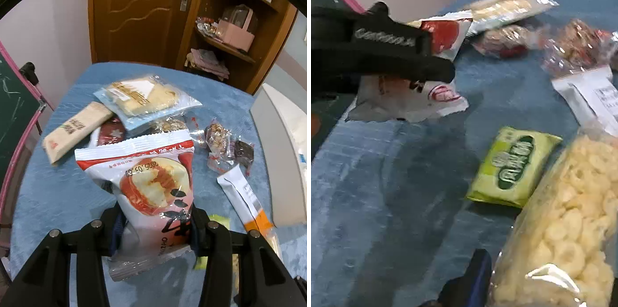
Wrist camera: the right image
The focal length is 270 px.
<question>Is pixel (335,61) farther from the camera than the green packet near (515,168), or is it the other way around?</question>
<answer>green packet near (515,168)</answer>
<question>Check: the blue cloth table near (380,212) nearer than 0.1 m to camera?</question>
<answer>No</answer>
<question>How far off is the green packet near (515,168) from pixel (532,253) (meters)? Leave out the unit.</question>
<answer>0.092</answer>
